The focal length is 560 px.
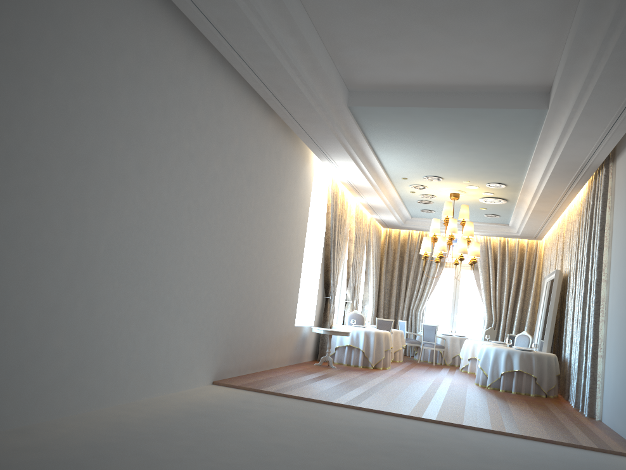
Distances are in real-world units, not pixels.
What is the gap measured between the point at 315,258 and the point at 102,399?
24.9 ft

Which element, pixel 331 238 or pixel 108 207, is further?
pixel 331 238

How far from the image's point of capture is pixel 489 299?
57.3 ft

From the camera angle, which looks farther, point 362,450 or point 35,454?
point 362,450

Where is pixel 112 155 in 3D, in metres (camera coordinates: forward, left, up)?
(5.32, 1.90, 0.75)

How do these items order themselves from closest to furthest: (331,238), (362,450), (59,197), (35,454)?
1. (35,454)
2. (59,197)
3. (362,450)
4. (331,238)

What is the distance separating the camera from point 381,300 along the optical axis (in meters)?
18.4

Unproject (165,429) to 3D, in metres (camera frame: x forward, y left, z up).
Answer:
(4.99, 1.32, -1.72)

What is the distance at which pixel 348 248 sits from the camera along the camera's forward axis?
49.2 ft

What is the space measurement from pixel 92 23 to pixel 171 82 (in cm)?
133

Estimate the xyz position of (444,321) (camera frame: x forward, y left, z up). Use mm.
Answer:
(24465, -5728, -3755)

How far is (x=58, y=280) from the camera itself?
477cm

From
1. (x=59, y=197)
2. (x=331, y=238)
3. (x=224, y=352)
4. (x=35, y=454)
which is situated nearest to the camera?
(x=35, y=454)

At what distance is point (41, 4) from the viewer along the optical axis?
4351 mm

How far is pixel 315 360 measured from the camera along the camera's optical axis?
12.6m

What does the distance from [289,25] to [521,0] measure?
8.10 feet

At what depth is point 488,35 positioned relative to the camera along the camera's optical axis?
6574 millimetres

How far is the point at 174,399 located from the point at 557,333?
10.0 metres

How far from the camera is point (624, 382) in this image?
7.51 meters

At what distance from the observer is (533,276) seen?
56.8ft

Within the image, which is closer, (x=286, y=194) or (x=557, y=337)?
(x=286, y=194)

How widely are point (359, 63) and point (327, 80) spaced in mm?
497

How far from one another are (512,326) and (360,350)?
7.21m
